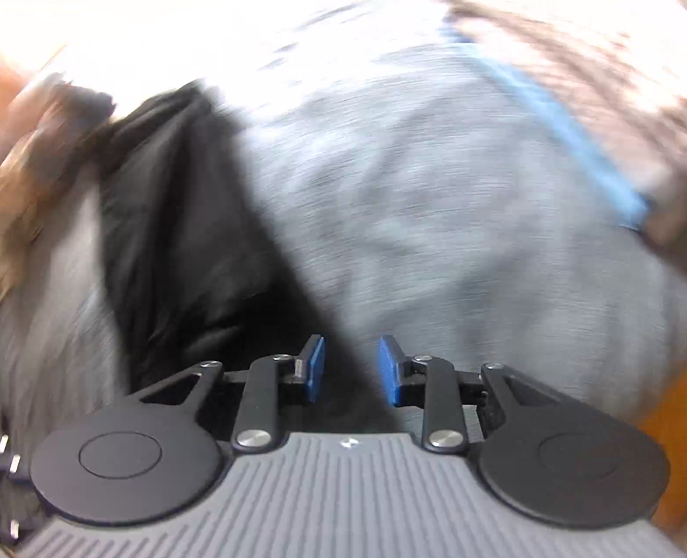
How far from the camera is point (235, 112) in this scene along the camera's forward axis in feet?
1.137

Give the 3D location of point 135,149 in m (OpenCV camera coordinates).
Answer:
(-0.319, -0.199, 0.394)

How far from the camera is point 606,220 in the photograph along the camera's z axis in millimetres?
177

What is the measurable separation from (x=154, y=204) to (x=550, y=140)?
0.398 m

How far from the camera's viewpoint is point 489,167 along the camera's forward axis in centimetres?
22.2

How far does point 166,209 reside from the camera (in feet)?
1.010

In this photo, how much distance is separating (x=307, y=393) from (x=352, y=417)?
11.1cm

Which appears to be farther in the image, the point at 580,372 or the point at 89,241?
the point at 89,241

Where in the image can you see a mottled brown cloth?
[34, 171]

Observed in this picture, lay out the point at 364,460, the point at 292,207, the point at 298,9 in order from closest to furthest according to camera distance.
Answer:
the point at 364,460, the point at 292,207, the point at 298,9

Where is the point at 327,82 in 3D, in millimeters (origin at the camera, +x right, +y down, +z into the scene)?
(-19, -221, 319)

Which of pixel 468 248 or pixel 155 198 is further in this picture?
pixel 155 198

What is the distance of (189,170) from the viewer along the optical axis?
1.063 feet

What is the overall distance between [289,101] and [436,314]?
0.280 meters

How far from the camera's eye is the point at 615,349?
0.149 meters

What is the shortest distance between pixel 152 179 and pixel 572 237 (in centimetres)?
43.1

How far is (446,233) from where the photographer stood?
0.214 meters

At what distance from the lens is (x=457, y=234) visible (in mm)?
211
